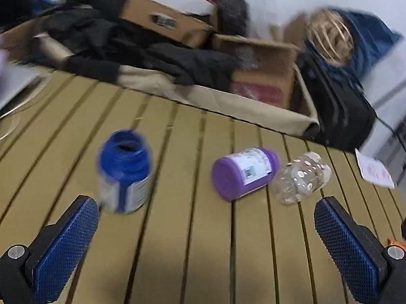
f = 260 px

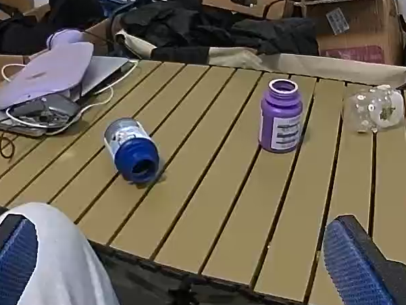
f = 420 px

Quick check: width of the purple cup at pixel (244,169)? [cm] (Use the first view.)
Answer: About 5.9 centimeters.
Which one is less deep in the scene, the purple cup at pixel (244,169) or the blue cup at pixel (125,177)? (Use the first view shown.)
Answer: The blue cup.
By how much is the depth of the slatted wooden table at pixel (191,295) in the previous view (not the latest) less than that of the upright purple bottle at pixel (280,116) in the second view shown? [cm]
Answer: 33.8 centimeters.
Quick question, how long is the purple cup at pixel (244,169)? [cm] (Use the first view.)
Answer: About 10.4 centimeters.
